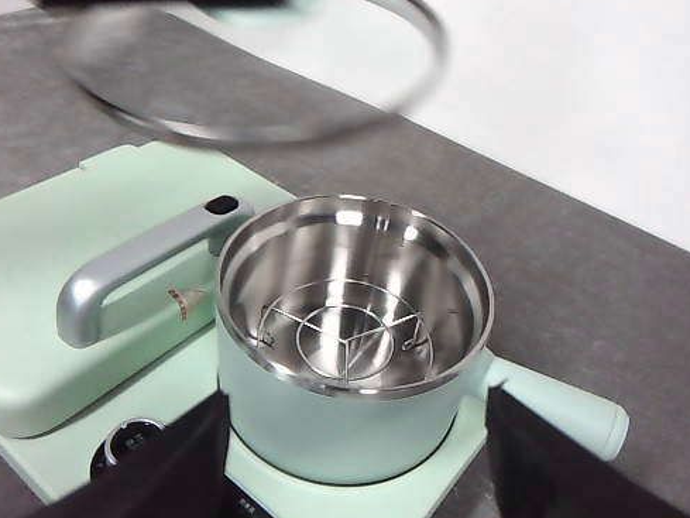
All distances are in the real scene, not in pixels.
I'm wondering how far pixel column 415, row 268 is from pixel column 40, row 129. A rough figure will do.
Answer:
Around 0.48 m
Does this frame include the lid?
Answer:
Yes
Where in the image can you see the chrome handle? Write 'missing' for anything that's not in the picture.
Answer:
column 146, row 251
